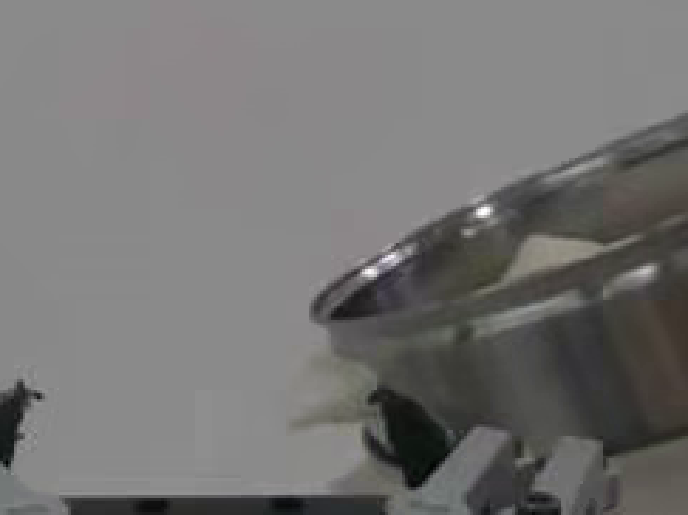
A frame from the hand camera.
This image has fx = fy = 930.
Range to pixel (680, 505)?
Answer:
Looks like 36.8 centimetres.
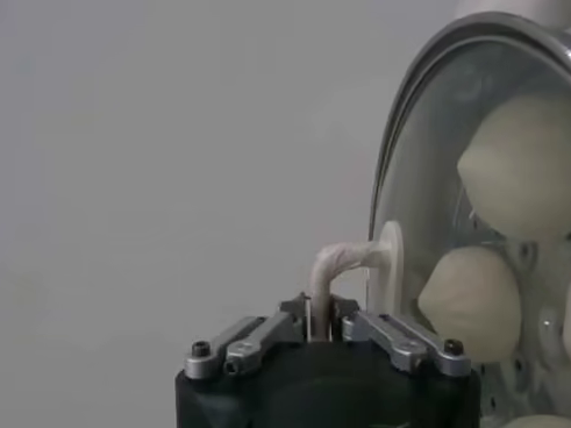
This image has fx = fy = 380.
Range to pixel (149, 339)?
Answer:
Looks like 51.0 centimetres.
